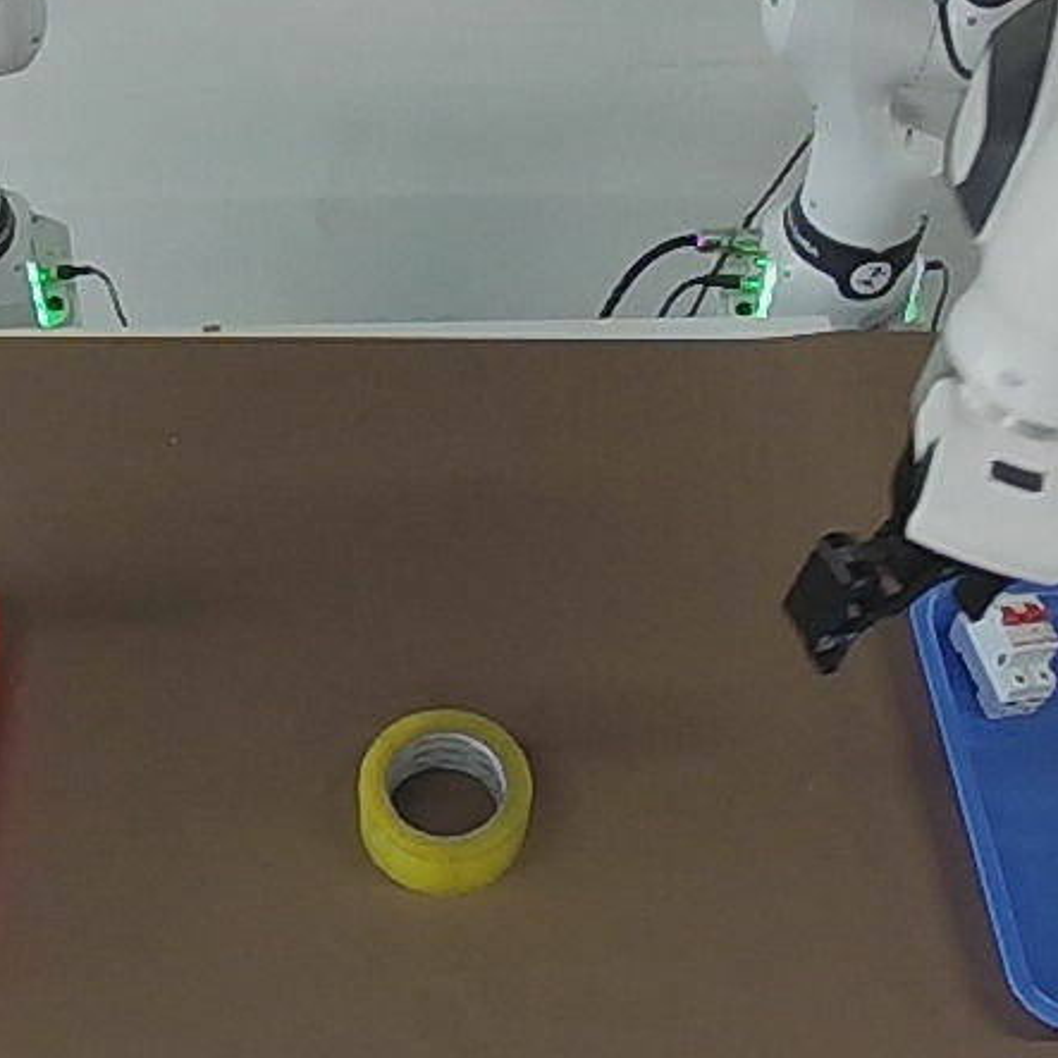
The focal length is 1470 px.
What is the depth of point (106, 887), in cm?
94.6
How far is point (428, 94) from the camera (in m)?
1.776
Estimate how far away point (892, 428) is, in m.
1.183
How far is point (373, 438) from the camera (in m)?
1.176
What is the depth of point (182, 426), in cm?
118.3
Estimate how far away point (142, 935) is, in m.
0.926
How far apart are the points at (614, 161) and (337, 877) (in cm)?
122.3
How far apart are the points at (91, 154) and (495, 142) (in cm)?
50.5
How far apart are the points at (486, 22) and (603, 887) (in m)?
1.143
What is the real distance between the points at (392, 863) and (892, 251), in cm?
73.4
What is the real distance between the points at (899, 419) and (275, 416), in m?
0.507
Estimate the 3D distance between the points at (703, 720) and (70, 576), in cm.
47.5
